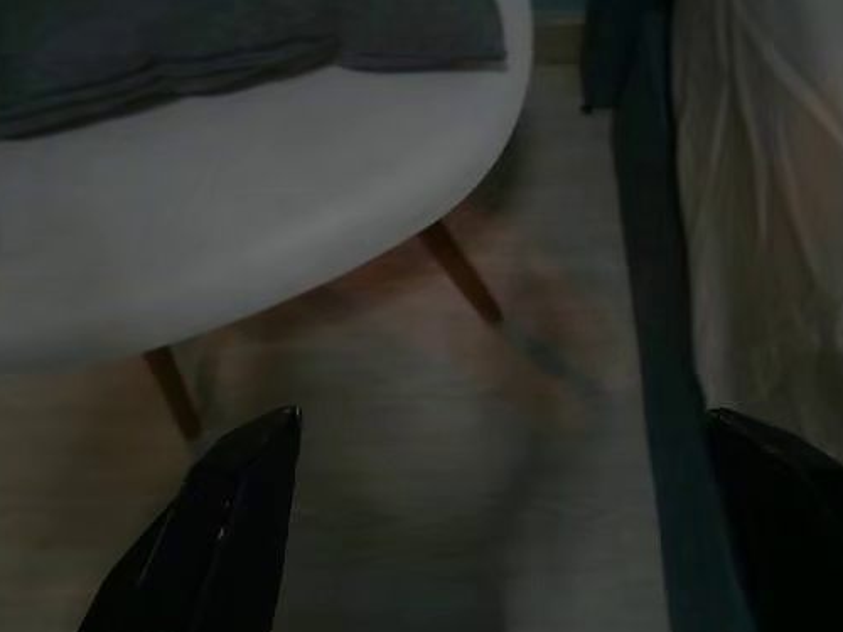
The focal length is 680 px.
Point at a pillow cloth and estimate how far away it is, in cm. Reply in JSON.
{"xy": [36, 36], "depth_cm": 34.1}
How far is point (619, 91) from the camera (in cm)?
80.8
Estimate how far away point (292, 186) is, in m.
0.388
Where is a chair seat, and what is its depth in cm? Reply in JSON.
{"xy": [122, 236], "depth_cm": 39.0}
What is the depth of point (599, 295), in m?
0.808
